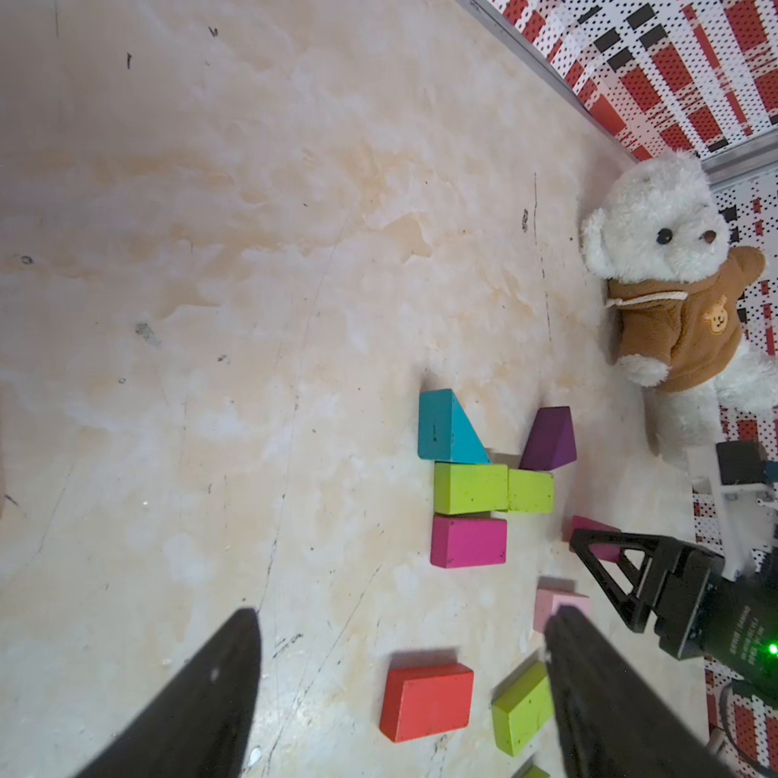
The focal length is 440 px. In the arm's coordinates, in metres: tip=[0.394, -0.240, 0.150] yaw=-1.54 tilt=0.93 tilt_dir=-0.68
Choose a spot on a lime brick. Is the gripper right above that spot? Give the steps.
Lime brick: pixel (472, 487)
Going straight down, the gripper lands at: (202, 550)
Offset right in the image ≈ 0.163 m
Offset up in the image ≈ 0.022 m
Image right, in the arm's axes = (cos(yaw), sin(yaw)) = (cos(-1.54), sin(-1.54)) = (0.031, -1.000)
Image up, in the arm's axes = (-sin(yaw), cos(yaw)) = (1.000, 0.031)
Move = offset right * image right + offset up * image up = 0.163 * (0.031, -1.000) + 0.022 * (1.000, 0.031) = (0.027, -0.162) m
New position = tip + move = (0.394, -0.240) + (0.027, -0.162) = (0.421, -0.402) m
Length of the move = sqrt(0.027^2 + (-0.162)^2) = 0.164 m
Lined up (within 0.02 m)? 0.164 >= 0.02, so no
